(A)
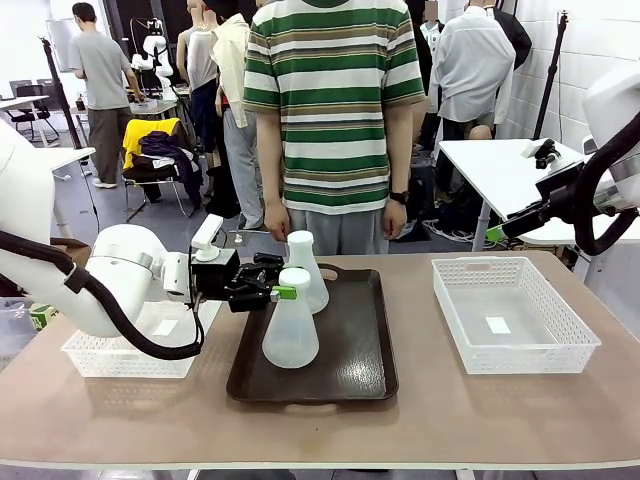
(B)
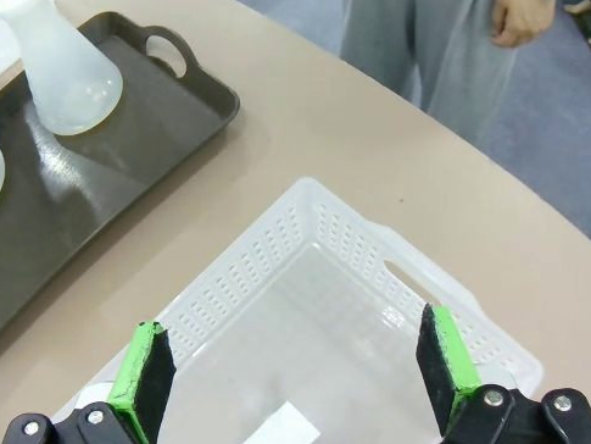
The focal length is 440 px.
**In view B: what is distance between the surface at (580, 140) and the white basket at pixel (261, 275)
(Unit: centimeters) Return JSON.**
{"estimate_cm": 153.0}

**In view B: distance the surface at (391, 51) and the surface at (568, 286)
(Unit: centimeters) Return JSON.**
{"estimate_cm": 62.2}

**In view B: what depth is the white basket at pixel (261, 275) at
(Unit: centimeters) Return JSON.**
{"estimate_cm": 34.5}

